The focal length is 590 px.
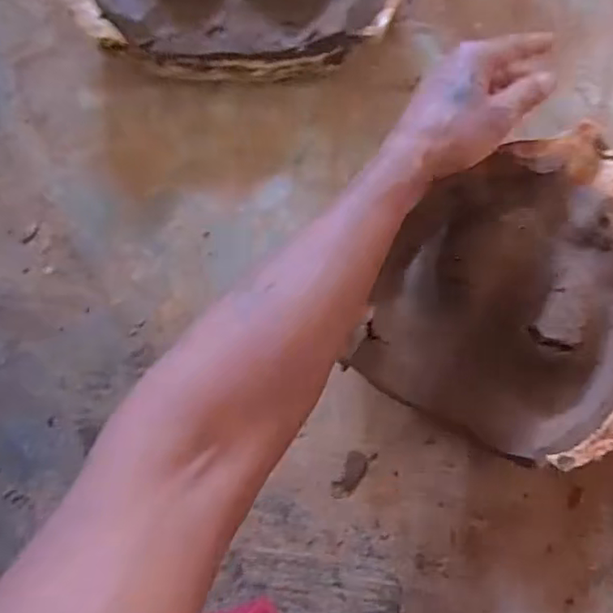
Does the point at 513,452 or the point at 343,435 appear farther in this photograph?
the point at 343,435

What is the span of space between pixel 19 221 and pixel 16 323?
0.277 ft

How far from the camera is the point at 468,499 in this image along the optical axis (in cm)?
50.2

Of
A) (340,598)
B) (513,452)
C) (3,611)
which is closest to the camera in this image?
(3,611)

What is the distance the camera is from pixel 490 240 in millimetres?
464

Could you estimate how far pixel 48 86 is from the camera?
55.1cm

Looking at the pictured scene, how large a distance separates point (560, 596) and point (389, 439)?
0.208 m

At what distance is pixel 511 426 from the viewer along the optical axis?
45.5 centimetres

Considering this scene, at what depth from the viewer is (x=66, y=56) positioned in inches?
21.74

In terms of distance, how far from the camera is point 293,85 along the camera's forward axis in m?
0.533

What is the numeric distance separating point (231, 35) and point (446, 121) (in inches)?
8.37

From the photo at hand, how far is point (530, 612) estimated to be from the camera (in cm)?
48.9

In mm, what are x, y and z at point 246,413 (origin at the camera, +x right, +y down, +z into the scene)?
(-27, 54, 298)

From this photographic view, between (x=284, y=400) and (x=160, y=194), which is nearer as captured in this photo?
(x=284, y=400)

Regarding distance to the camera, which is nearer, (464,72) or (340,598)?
(464,72)

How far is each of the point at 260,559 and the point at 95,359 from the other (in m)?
0.218

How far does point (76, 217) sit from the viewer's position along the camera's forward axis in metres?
0.542

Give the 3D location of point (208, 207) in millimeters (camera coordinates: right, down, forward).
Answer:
(-79, -83, 536)

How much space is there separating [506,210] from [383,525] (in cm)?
28.7

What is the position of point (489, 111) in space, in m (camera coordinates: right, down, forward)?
(0.123, -0.128, 0.384)

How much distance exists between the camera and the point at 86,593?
0.690ft

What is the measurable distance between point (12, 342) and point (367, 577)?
35.6 cm

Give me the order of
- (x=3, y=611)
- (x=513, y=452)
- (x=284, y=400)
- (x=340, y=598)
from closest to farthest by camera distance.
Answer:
(x=3, y=611)
(x=284, y=400)
(x=513, y=452)
(x=340, y=598)
